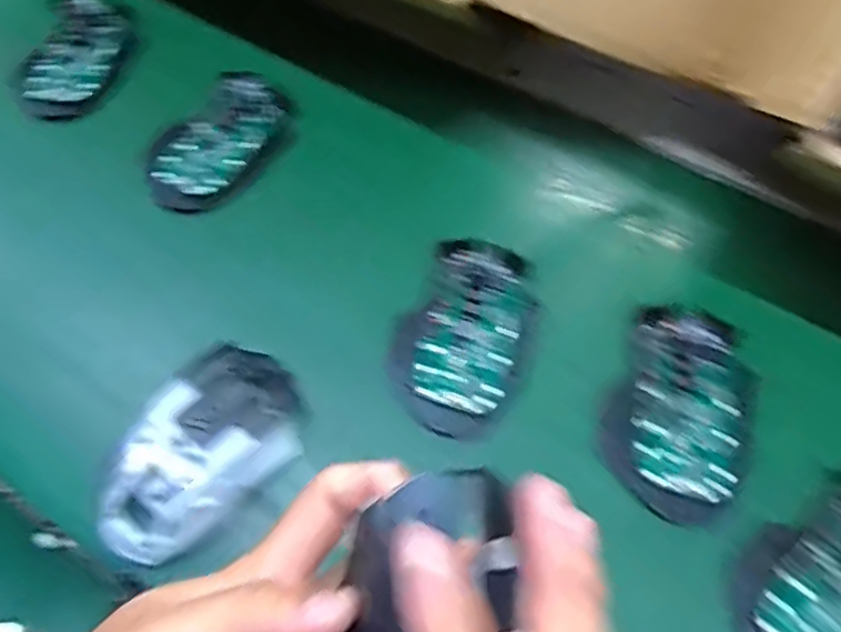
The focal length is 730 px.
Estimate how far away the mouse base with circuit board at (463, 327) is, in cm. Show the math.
Opposite edges: (510, 250), (422, 426)
Physical size ≈ 11.3 cm
Size in pixels = √((510 − 422)² + (426 − 250)²) = 197 px
Depth = focal length × physical size ÷ size in pixels = 730 × 11.3 ÷ 197 = 41.9 cm
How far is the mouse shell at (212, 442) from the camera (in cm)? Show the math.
Opposite edges: (103, 545), (287, 369)
Physical size ≈ 12.7 cm
Size in pixels = √((287 − 103)² + (545 − 369)²) = 255 px
Depth = focal length × physical size ÷ size in pixels = 730 × 12.7 ÷ 255 = 36.4 cm
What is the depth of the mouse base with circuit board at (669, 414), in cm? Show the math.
Opposite edges: (677, 305), (677, 525)
Physical size ≈ 11.8 cm
Size in pixels = 525 − 305 = 220 px
Depth = focal length × physical size ÷ size in pixels = 730 × 11.8 ÷ 220 = 39.2 cm
